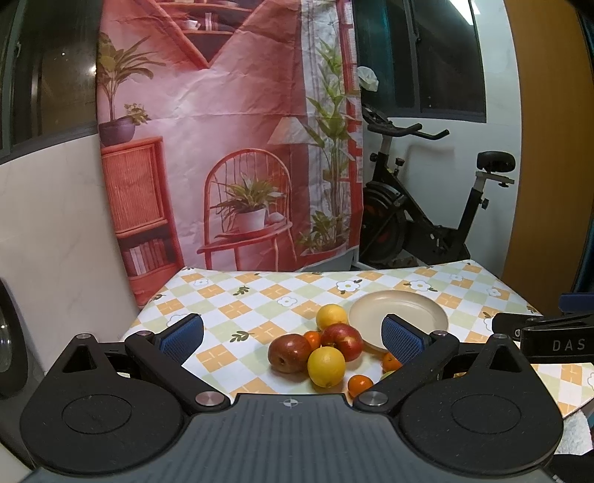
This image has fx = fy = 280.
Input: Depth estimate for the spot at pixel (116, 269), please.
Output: Approx. 105.9 centimetres
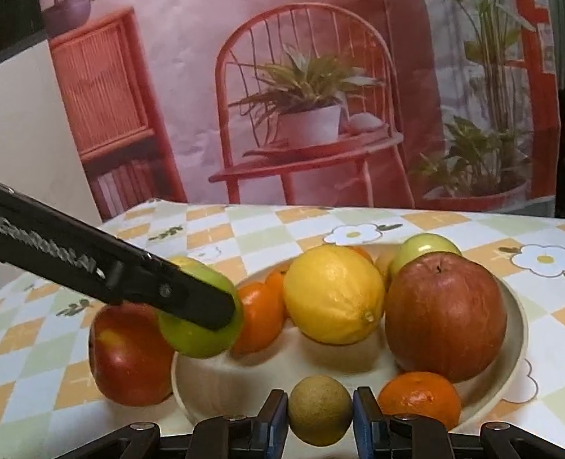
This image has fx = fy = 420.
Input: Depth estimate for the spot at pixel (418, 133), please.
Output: Approx. 97.9 centimetres
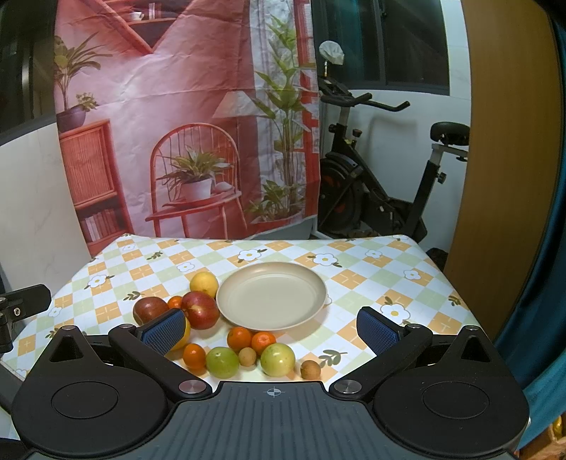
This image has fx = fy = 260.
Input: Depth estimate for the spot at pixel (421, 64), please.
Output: Approx. 106.7 centimetres
